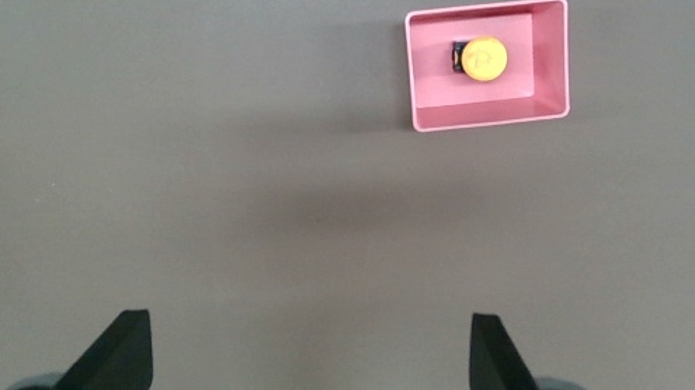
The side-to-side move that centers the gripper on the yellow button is 5.0 inches right.
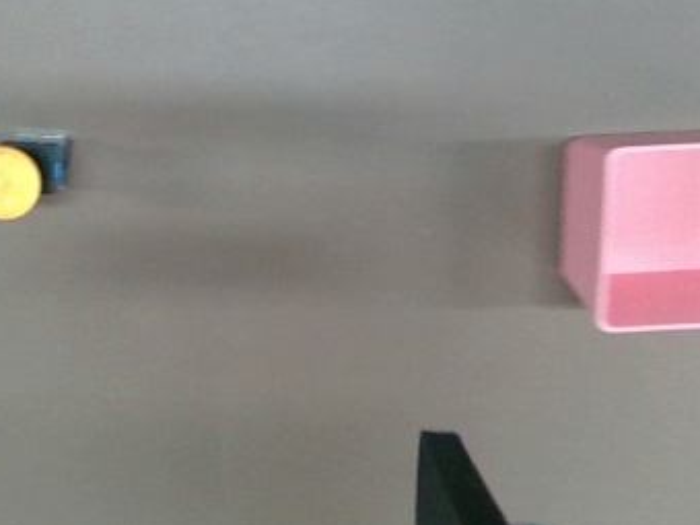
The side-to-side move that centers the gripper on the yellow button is 4.4 inches left.
